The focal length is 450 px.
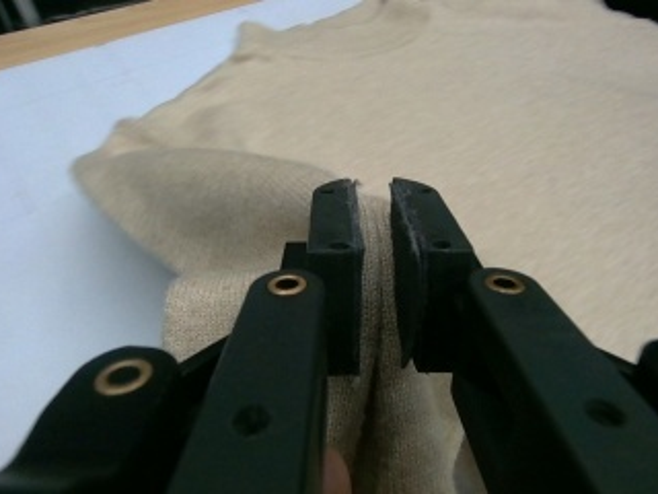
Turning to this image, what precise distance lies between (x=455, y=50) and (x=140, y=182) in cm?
28.5

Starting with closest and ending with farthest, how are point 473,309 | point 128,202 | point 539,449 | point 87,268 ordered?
1. point 539,449
2. point 473,309
3. point 128,202
4. point 87,268

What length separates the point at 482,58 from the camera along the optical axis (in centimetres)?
34.9

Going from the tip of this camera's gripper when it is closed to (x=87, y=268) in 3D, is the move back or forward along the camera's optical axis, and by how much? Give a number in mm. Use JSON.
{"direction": "forward", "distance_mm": 111}

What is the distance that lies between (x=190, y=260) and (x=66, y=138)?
0.554ft

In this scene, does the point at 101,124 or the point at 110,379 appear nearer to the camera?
the point at 110,379

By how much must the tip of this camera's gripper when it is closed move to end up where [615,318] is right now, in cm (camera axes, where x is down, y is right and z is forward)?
(3.7, 12.2, 9.1)

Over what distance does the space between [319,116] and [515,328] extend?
0.833 ft

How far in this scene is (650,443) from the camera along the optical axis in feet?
0.152

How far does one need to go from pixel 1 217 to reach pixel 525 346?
267 mm

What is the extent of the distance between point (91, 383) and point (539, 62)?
37.9cm

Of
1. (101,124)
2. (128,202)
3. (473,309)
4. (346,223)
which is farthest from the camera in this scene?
(101,124)

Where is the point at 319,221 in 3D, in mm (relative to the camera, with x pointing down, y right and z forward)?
(-6, -2, 99)

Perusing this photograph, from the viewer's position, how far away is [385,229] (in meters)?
0.115

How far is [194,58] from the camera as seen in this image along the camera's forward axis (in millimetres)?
341

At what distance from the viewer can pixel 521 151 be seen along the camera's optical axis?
0.904 feet

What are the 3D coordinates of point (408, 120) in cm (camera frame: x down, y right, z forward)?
(-8.5, 5.3, 29.8)

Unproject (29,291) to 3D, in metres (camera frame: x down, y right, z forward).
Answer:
(0.020, -0.137, 0.210)

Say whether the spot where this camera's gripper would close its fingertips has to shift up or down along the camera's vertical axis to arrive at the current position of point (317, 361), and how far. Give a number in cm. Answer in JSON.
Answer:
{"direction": "down", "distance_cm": 2.0}

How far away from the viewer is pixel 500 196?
9.82 inches

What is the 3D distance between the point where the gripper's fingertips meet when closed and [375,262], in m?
0.008

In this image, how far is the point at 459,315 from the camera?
0.083 metres

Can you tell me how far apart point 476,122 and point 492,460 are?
10.50 inches

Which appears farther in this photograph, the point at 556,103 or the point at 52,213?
the point at 556,103

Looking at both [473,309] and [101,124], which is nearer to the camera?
[473,309]

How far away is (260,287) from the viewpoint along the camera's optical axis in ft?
0.263

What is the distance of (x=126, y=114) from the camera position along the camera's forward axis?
296 millimetres
